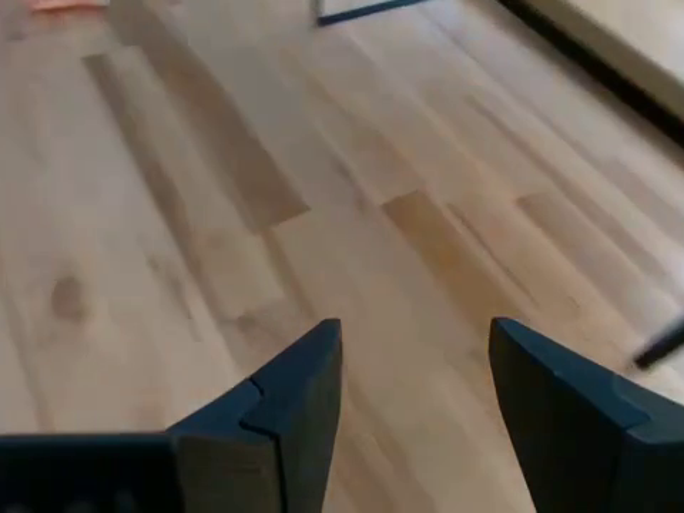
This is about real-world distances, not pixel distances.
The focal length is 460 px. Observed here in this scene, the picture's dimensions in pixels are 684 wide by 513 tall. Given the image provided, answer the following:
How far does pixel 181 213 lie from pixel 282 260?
0.077 m

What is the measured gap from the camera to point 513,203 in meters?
0.336

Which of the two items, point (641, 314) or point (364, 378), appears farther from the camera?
point (641, 314)

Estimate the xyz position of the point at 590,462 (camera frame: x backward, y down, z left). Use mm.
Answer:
(-63, 29, -35)

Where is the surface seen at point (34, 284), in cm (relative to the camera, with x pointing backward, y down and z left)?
(-28.1, 1.6, 17.7)

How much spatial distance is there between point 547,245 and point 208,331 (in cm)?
23.2

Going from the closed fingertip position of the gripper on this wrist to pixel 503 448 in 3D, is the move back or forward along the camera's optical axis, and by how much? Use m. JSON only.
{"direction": "forward", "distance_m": 0.133}

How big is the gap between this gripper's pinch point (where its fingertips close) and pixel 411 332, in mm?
171

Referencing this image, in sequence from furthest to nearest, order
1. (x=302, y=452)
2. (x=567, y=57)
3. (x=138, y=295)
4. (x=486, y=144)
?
1. (x=567, y=57)
2. (x=486, y=144)
3. (x=138, y=295)
4. (x=302, y=452)

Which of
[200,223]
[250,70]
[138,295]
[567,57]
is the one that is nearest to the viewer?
[138,295]

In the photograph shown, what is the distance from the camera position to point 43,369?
9.99 inches

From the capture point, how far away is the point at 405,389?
10.10 inches

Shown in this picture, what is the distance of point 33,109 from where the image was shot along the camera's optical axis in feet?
1.180

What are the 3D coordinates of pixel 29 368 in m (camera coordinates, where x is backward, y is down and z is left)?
(-0.254, 0.059, 0.163)

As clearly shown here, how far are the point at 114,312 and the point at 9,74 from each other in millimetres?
241

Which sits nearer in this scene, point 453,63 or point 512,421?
point 512,421

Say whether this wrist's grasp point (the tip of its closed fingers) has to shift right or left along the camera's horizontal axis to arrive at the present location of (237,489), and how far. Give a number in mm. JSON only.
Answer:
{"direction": "left", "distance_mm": 30}

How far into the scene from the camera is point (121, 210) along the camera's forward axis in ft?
1.028

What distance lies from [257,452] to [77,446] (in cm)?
2.1

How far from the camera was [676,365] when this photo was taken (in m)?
0.271

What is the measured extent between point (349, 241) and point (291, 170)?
0.074 metres

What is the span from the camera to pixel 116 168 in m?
0.332

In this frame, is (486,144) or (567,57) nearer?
(486,144)

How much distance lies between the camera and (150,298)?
0.917ft

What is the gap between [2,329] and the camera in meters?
0.265

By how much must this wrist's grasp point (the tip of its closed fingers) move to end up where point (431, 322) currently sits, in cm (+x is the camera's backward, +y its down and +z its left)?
(-17.2, 2.2, -3.5)

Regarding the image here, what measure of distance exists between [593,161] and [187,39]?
1.206ft
